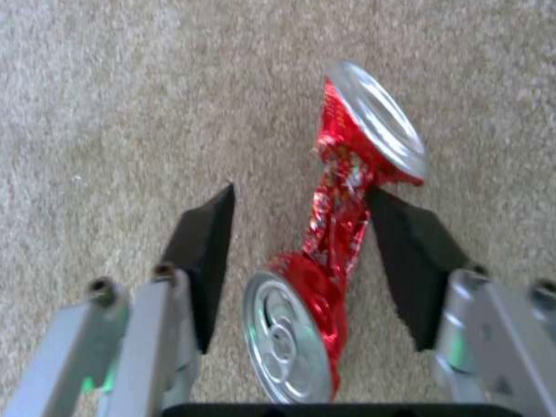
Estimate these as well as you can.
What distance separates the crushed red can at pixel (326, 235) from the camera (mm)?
123 mm.
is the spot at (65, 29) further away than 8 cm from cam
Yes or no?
Yes.
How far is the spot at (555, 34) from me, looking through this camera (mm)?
135 mm.
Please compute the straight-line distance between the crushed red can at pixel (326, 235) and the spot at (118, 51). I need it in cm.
16 cm.
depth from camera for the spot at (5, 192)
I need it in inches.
8 in.
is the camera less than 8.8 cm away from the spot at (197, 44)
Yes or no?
No.
